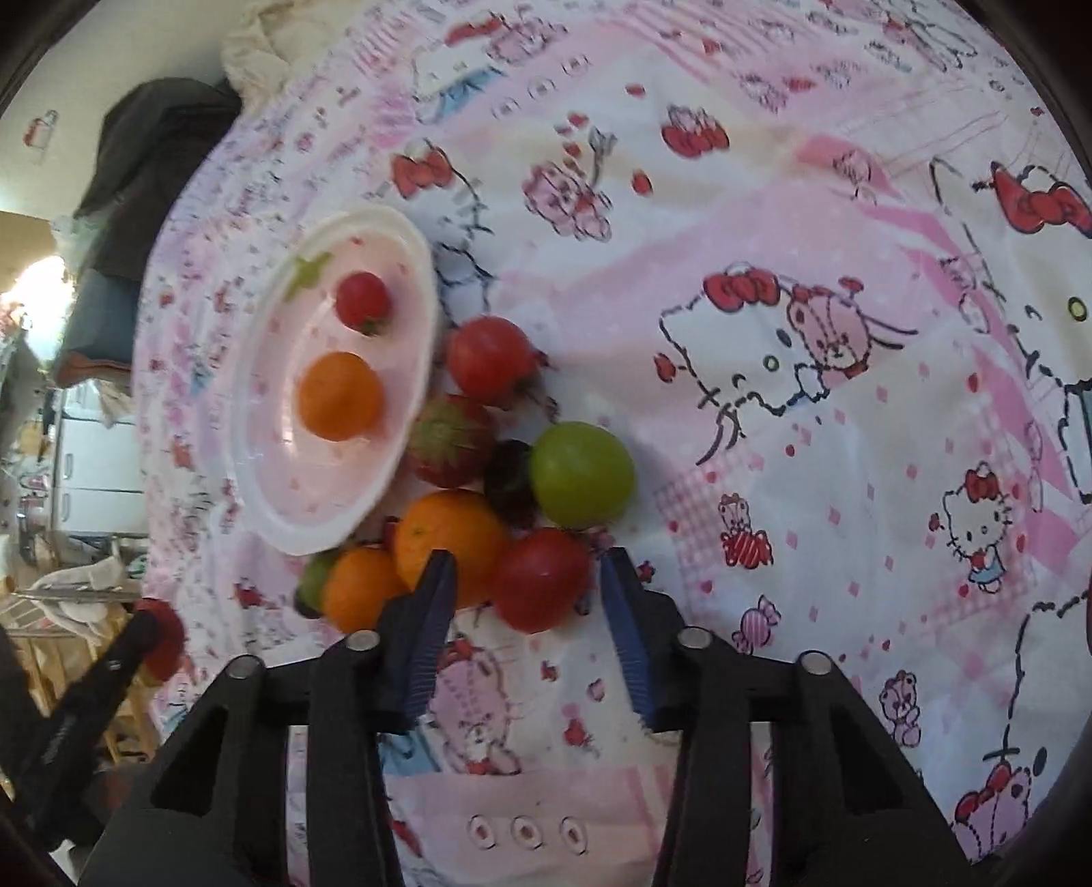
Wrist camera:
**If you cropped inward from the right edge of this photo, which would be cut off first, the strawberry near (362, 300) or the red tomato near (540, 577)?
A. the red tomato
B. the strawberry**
A. the red tomato

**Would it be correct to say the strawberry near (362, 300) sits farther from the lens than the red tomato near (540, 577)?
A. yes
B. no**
A. yes

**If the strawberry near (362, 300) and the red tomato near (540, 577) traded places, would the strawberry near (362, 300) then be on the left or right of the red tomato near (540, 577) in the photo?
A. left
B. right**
B. right

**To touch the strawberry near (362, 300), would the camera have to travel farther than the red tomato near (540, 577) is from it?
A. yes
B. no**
A. yes

